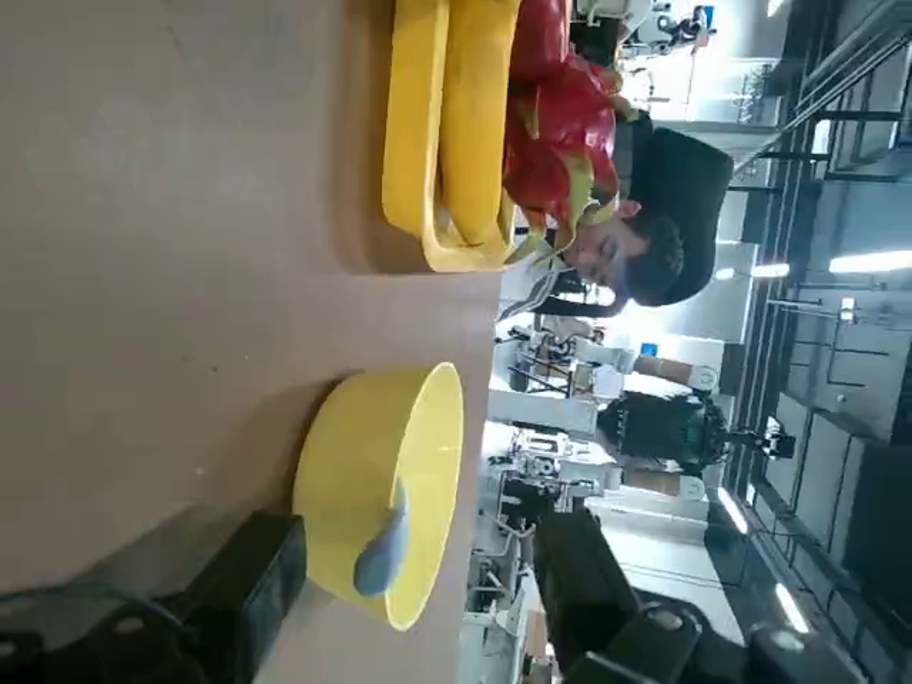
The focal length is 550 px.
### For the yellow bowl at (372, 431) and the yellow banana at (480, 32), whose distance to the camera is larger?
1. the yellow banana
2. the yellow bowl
1

